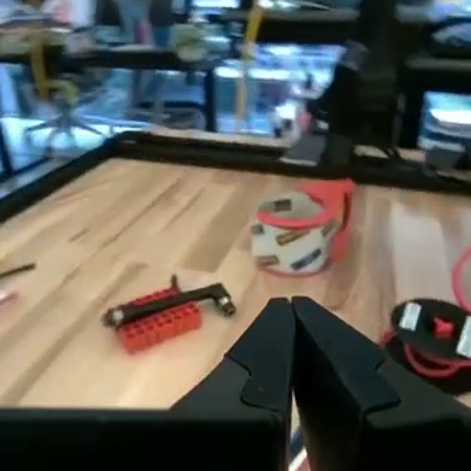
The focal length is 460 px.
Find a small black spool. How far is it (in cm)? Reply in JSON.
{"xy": [436, 346], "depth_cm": 30.4}
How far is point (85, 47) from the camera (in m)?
2.188
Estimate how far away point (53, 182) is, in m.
0.628
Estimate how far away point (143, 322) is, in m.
0.357
